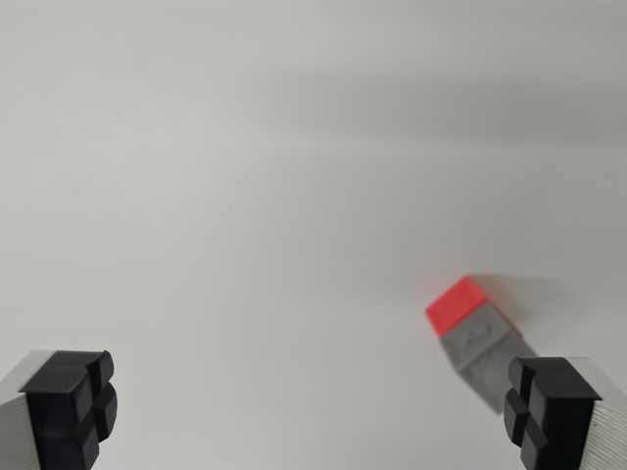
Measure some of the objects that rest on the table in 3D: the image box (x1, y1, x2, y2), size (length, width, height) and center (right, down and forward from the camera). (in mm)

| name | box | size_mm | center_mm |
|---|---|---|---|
| red and gray block | [426, 276, 536, 413] | [54, 54, 109] | [139, 84, 422] |

